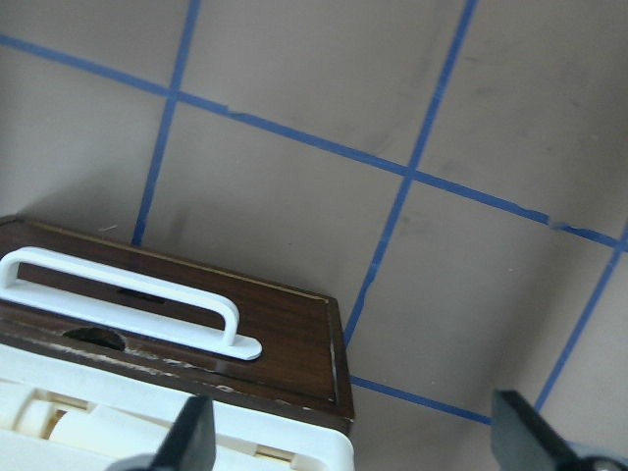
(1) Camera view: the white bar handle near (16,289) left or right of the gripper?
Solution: left
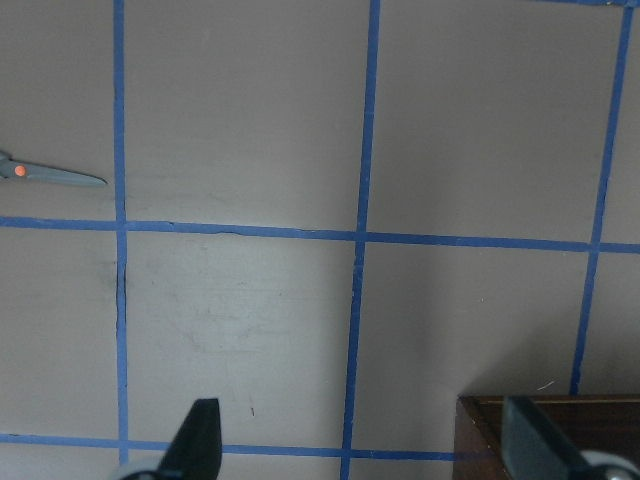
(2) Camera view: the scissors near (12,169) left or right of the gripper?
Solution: left
